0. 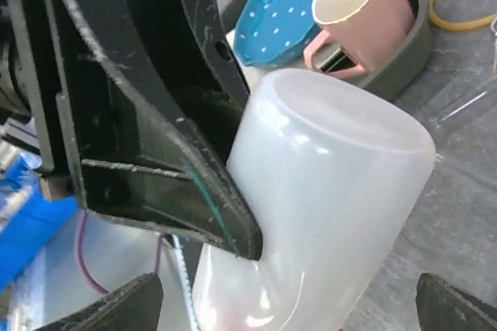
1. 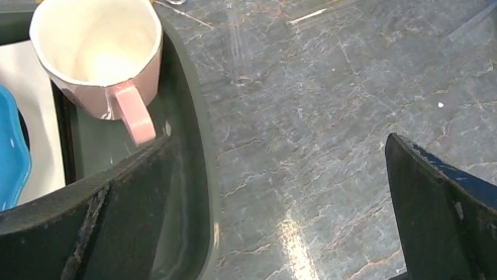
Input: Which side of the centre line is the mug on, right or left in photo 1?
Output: left
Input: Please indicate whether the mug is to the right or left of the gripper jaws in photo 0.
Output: right
